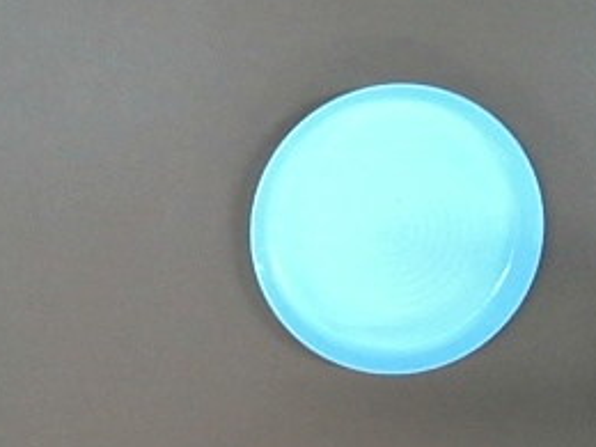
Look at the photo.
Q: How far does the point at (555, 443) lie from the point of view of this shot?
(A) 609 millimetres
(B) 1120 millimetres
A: A
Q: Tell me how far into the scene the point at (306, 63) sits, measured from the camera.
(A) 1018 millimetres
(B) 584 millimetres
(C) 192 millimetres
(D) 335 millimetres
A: B
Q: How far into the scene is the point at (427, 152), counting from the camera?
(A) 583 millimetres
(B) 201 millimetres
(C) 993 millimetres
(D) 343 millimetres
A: A
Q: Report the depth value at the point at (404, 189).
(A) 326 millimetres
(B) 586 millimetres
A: B
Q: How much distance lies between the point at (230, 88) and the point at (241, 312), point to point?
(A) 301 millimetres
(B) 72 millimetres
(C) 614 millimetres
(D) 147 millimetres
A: D
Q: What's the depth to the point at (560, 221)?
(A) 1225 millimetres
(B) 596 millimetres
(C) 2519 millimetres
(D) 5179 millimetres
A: B
